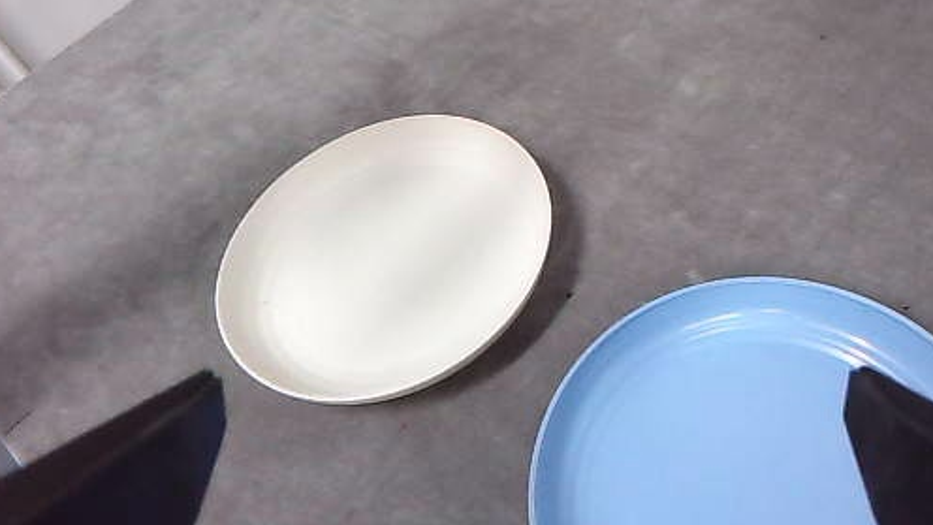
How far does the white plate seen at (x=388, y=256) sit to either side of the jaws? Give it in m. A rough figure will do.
Left by 0.09 m
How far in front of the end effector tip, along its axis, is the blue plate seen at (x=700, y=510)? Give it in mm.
Approximately 188 mm
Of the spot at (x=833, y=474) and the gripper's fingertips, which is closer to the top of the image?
The gripper's fingertips
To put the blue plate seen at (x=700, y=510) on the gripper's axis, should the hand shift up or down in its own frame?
Down
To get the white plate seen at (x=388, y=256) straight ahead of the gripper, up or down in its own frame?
Down
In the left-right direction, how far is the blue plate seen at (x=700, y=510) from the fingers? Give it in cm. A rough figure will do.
Right by 7 cm
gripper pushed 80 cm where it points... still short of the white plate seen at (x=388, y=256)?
No
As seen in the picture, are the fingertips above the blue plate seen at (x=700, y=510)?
Yes
